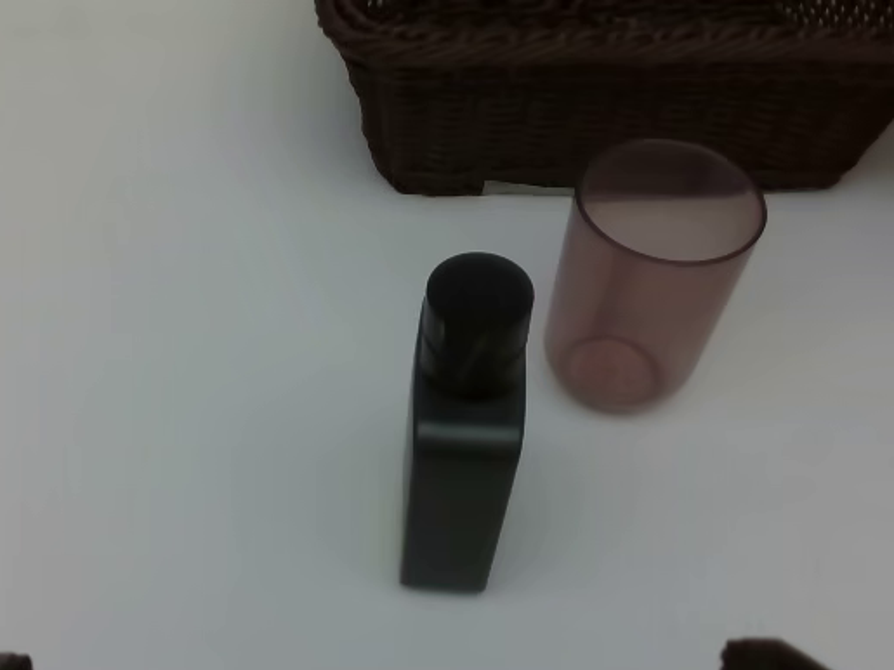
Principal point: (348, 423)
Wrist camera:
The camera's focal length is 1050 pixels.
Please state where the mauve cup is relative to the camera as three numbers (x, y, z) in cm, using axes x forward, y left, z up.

(36.5, -10.5, 4.9)

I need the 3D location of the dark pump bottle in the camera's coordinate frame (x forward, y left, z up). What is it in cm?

(31.3, -3.5, -0.4)

